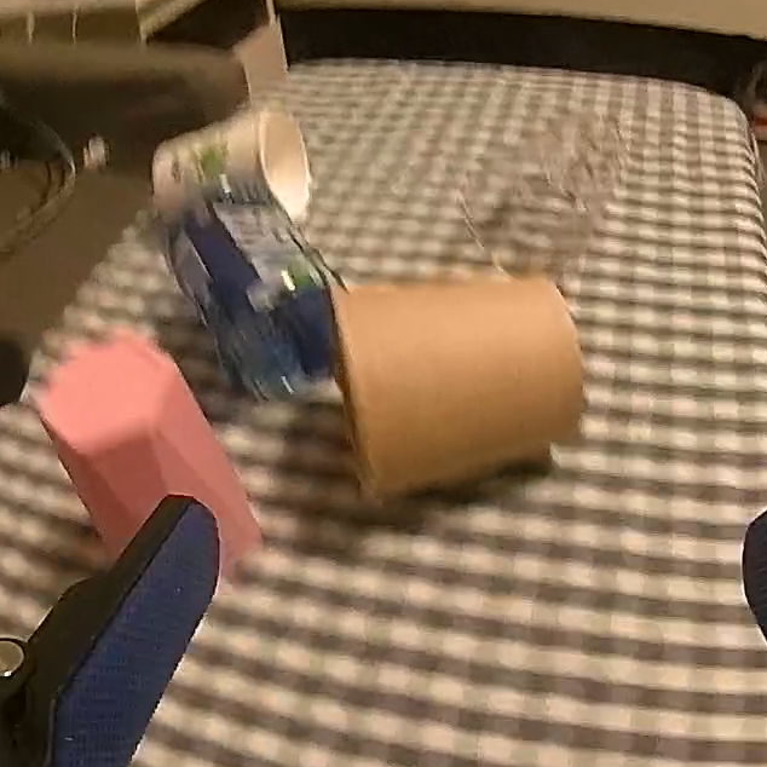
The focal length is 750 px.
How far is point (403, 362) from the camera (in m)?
0.263
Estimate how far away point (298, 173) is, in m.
0.458
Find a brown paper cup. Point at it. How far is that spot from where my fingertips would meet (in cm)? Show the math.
Where the fingertips would meet: at (487, 510), depth ≈ 12.9 cm
Brown paper cup: at (460, 379), depth ≈ 26.8 cm
Forward = object depth - fingertip depth = 26.8 - 12.9 = 13.9 cm
Right of the fingertips ≈ -0.9 cm
Down from the fingertips ≈ -1.0 cm
Total distance = √(forward² + right² + down²) = √(13.9² + (-0.9)² + (-1.0)²) = 14.0 cm
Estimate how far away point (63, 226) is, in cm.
82.3
